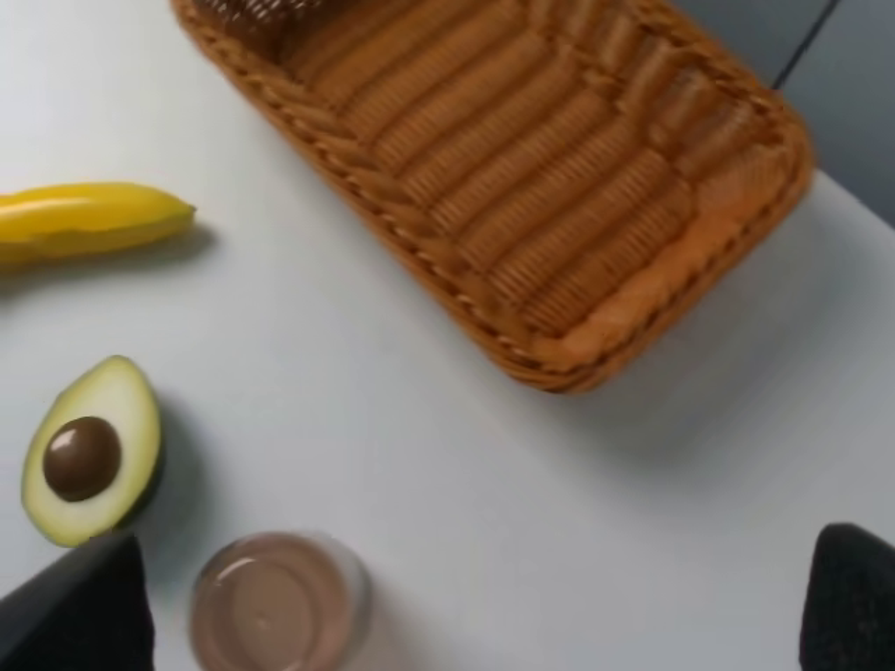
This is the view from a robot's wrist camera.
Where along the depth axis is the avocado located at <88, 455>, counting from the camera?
391mm
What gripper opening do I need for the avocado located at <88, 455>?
75mm
